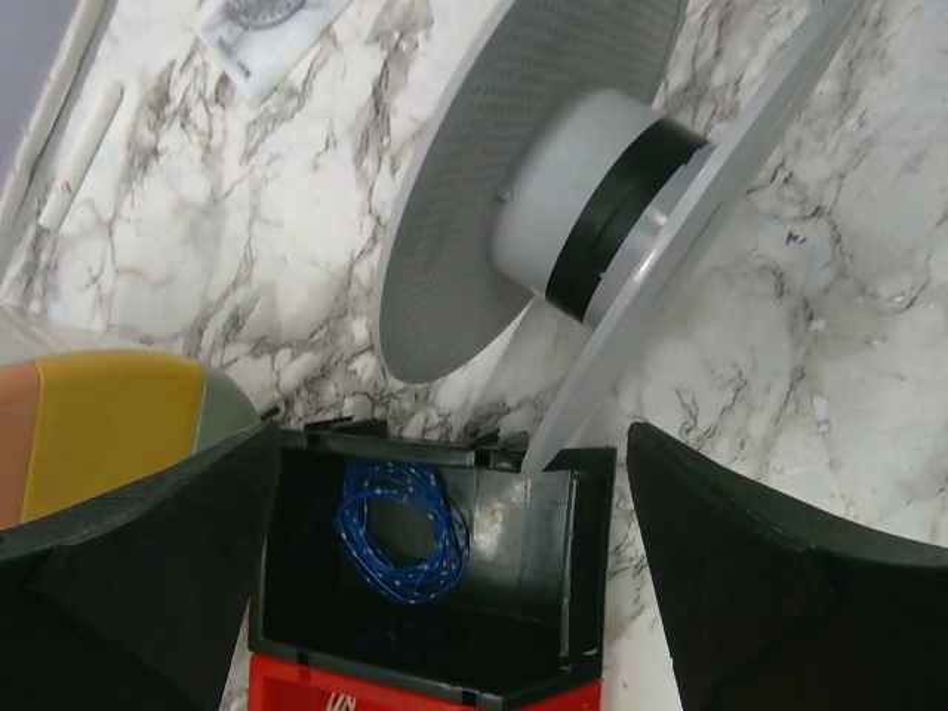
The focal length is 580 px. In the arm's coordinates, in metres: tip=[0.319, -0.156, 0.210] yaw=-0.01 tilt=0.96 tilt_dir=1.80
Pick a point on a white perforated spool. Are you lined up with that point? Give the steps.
White perforated spool: pixel (541, 52)
Going straight down, the gripper lands at: (574, 412)
Offset right in the image ≈ 0.020 m, ignoring height (the point only appears left of the landing spot because of the viewpoint)
Offset up in the image ≈ 0.107 m
Image right, in the arm's axes = (cos(yaw), sin(yaw)) = (cos(-0.01), sin(-0.01)) = (1.000, -0.010)
Image up, in the arm's axes = (-sin(yaw), cos(yaw)) = (0.010, 1.000)
Move = offset right * image right + offset up * image up = 0.020 * (1.000, -0.010) + 0.107 * (0.010, 1.000) = (0.021, 0.107) m
Target = tip + move = (0.319, -0.156) + (0.021, 0.107) = (0.340, -0.049) m
Length of the move = sqrt(0.021^2 + 0.107^2) = 0.109 m
Lined up (within 0.02 m)? 0.109 >= 0.02, so no
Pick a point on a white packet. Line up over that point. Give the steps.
White packet: pixel (258, 37)
Going straight down, the gripper lands at: (574, 412)
Offset right in the image ≈ -0.210 m
Offset up in the image ≈ 0.253 m
Image right, in the arm's axes = (cos(yaw), sin(yaw)) = (cos(-0.01), sin(-0.01)) = (1.000, -0.010)
Image up, in the arm's axes = (-sin(yaw), cos(yaw)) = (0.010, 1.000)
Move = offset right * image right + offset up * image up = -0.210 * (1.000, -0.010) + 0.253 * (0.010, 1.000) = (-0.207, 0.255) m
Target = tip + move = (0.319, -0.156) + (-0.207, 0.255) = (0.112, 0.099) m
Length of the move = sqrt((-0.207)^2 + 0.255^2) = 0.328 m
Lined up to begin with (within 0.02 m)? 0.328 >= 0.02, so no
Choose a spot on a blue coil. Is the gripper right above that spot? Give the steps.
Blue coil: pixel (409, 485)
Going straight down, the gripper lands at: (574, 412)
Offset right in the image ≈ -0.098 m
Offset up in the image ≈ -0.044 m
Image right, in the arm's axes = (cos(yaw), sin(yaw)) = (cos(-0.01), sin(-0.01)) = (1.000, -0.010)
Image up, in the arm's axes = (-sin(yaw), cos(yaw)) = (0.010, 1.000)
Move = offset right * image right + offset up * image up = -0.098 * (1.000, -0.010) + (-0.044) * (0.010, 1.000) = (-0.098, -0.043) m
Target = tip + move = (0.319, -0.156) + (-0.098, -0.043) = (0.221, -0.199) m
Length of the move = sqrt((-0.098)^2 + (-0.043)^2) = 0.107 m
Lined up (within 0.02 m)? 0.107 >= 0.02, so no
